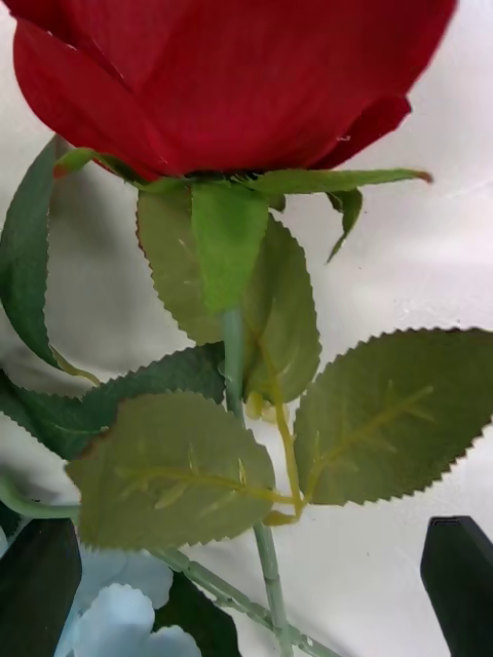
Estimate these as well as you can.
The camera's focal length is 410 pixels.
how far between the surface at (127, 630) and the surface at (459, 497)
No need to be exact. About 5 in
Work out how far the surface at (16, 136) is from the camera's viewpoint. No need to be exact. About 5 in
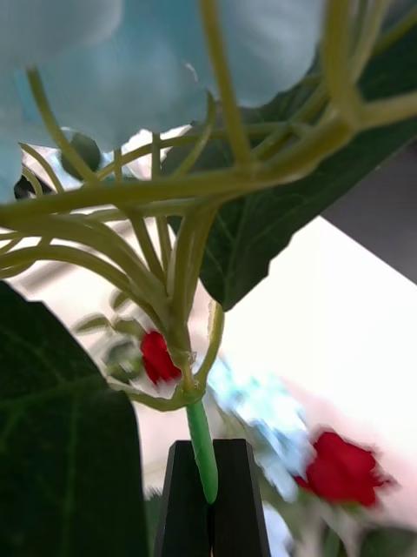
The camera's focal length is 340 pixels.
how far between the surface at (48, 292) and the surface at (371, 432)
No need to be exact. About 23 in
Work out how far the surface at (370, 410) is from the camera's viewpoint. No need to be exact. About 16 in
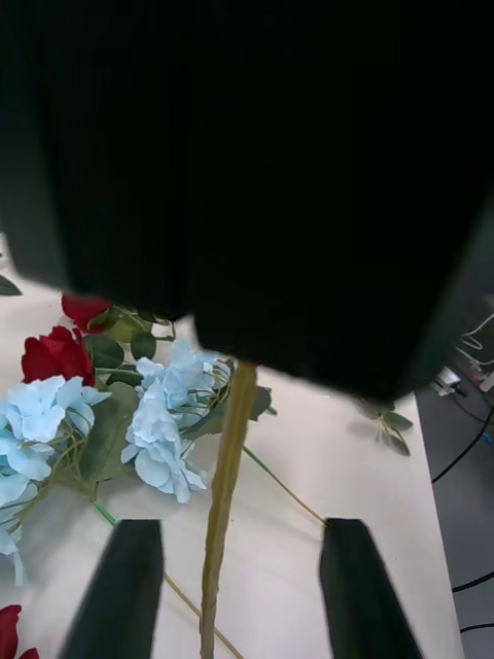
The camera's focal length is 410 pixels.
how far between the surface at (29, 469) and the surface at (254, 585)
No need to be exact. About 8 in
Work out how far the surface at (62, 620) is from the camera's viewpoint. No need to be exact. About 11 in
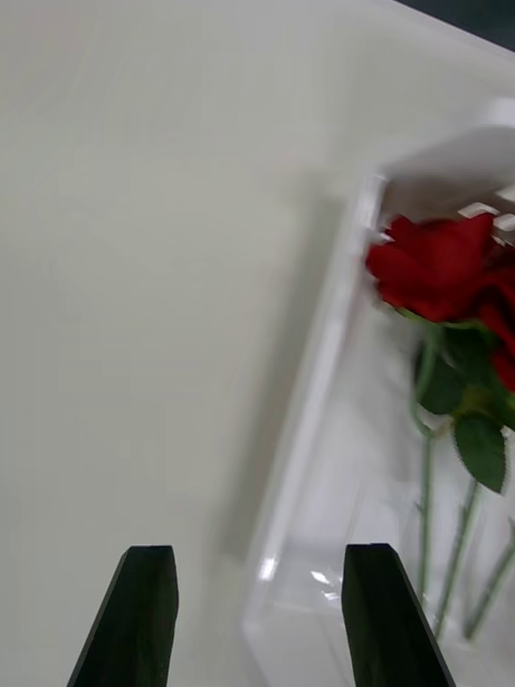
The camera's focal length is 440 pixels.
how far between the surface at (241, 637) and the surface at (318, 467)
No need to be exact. About 5 in
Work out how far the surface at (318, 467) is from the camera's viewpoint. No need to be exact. About 13 in
